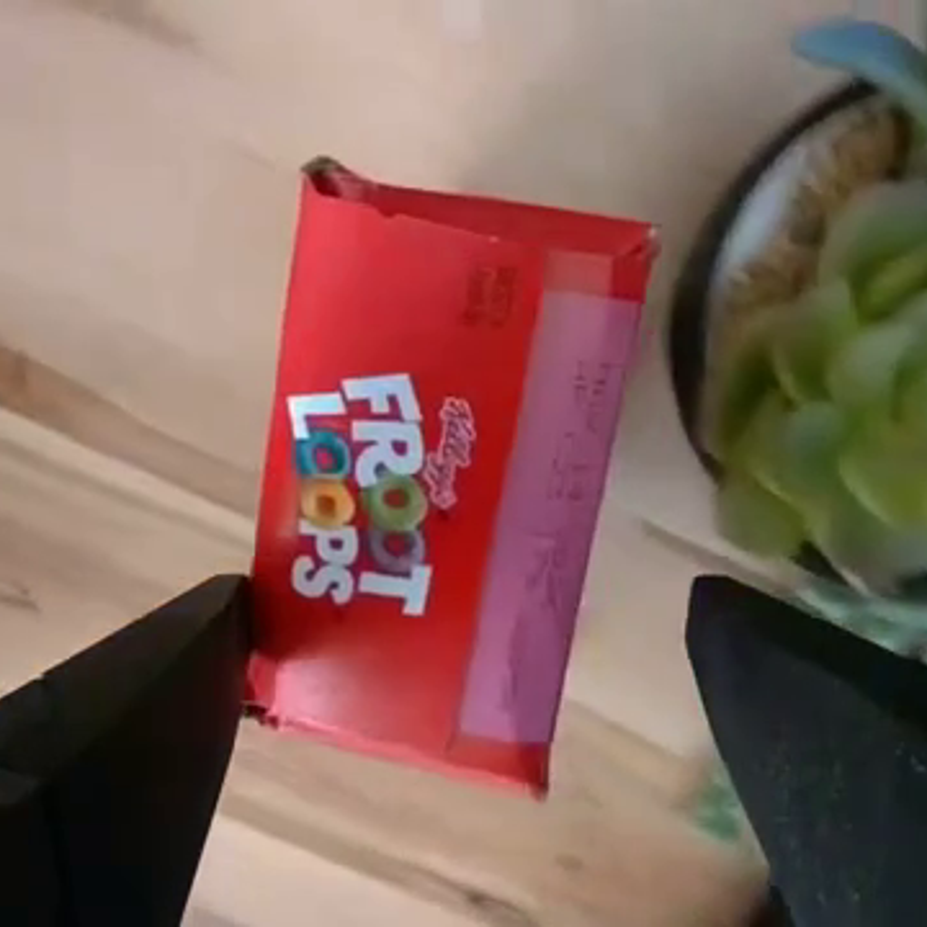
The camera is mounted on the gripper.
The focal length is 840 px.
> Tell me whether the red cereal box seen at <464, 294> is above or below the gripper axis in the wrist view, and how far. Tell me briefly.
41mm up relative to the gripper axis.
